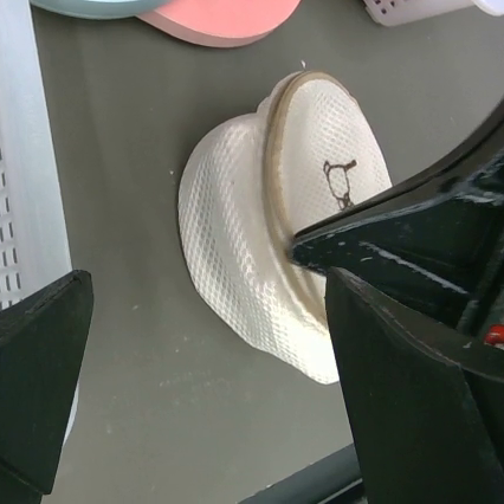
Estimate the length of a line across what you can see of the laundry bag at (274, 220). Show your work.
Real size ≈ 17.2 cm
Edges: (243, 337), (315, 73)
Size in pixels = √((315 - 243)² + (337 - 73)²) = 274 px
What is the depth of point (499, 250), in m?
0.164
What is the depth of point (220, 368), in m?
0.312
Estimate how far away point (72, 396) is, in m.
0.128
